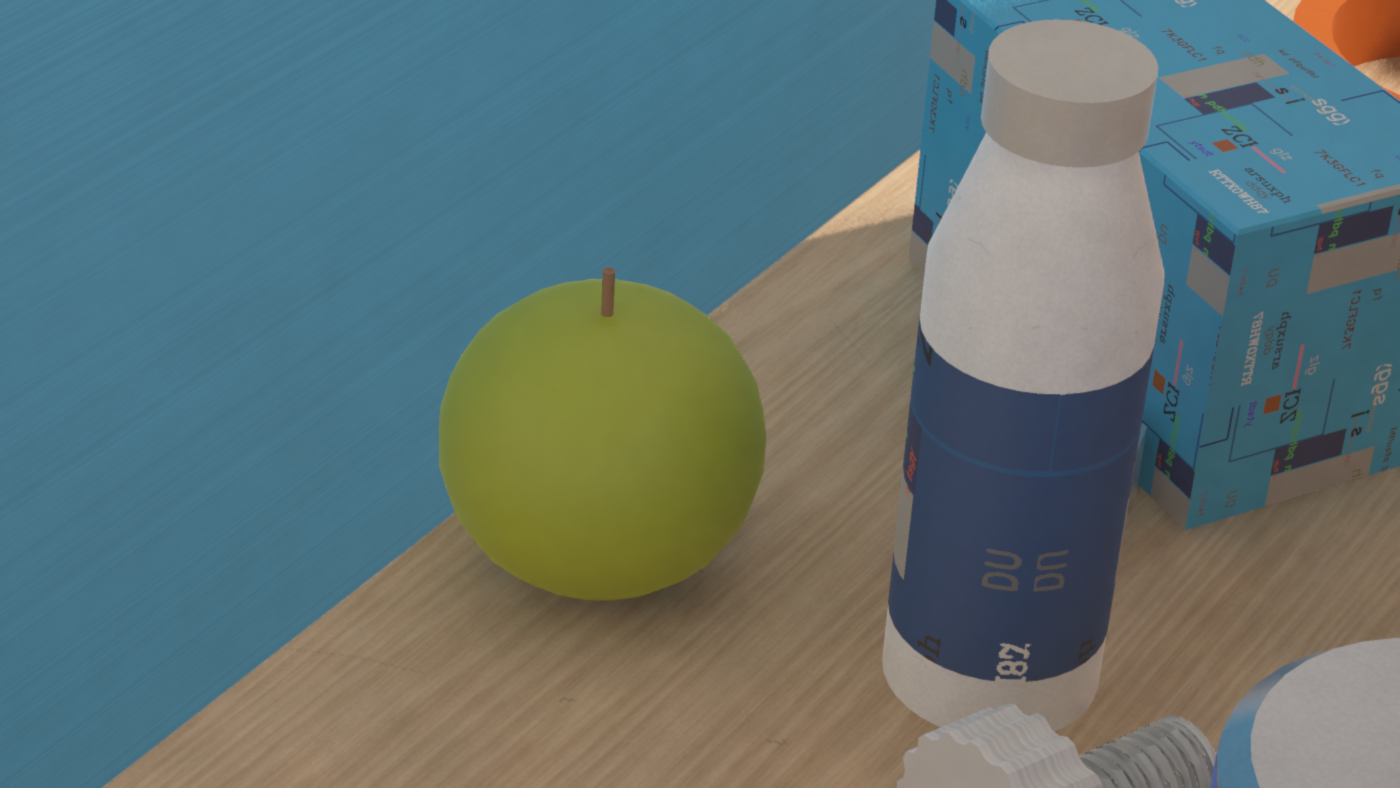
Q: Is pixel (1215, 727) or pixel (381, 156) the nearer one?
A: Pretty sure it's pixel (1215, 727).
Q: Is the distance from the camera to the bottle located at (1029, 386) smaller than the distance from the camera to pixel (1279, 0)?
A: Yes
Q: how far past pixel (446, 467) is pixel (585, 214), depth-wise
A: 71.3 cm, approximately.
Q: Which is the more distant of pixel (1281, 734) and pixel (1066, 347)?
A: Pixel (1066, 347), it's more distant.
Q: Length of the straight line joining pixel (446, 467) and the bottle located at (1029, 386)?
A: roughly 12.7 cm
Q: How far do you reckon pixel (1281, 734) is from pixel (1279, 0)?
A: Roughly 47.8 cm.
